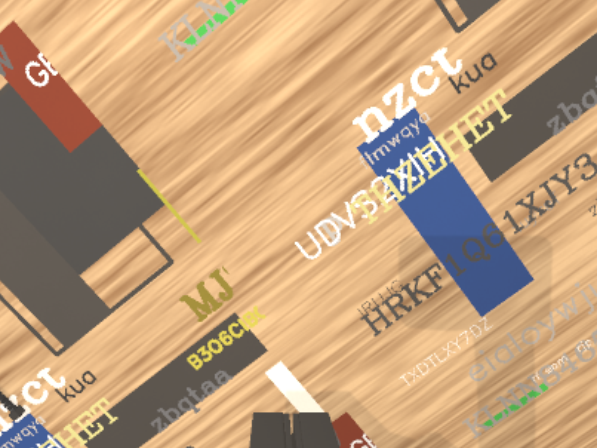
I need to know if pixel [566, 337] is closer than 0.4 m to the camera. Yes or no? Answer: yes
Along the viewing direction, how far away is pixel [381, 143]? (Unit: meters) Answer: 0.181 m
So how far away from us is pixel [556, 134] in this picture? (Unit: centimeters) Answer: 18.6 cm
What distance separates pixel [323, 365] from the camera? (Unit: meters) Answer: 0.193 m
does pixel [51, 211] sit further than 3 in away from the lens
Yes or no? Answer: yes
